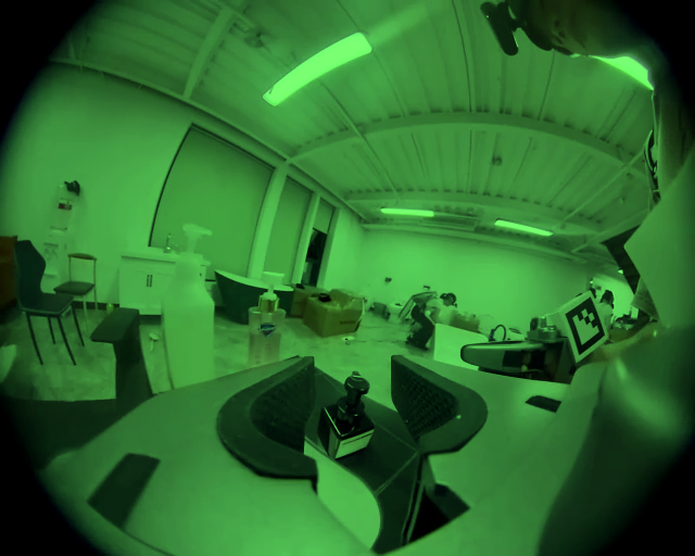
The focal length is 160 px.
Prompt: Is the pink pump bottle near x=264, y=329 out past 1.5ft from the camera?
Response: No.

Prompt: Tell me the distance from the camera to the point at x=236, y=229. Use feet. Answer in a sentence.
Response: The camera sees the point at x=236, y=229 at a depth of 7.5ft.

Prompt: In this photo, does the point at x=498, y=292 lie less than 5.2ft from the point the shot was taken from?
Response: No.

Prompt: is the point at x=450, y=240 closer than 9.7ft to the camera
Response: No.

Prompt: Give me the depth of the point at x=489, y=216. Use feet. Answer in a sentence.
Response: Relative to the camera, the point at x=489, y=216 sits at a depth of 9.6ft.

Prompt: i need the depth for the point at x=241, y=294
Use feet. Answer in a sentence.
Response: The distance from the camera to the point at x=241, y=294 comes out to 6.2ft.

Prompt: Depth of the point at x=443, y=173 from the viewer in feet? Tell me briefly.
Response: Measured from the camera, the point at x=443, y=173 is 7.4ft away.

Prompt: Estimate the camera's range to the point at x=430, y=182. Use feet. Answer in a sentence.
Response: The distance from the camera to the point at x=430, y=182 comes out to 8.6ft.

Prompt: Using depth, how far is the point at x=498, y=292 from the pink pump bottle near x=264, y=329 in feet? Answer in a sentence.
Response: A string stretched from the point at x=498, y=292 to the pink pump bottle near x=264, y=329 would measure 15.8ft.

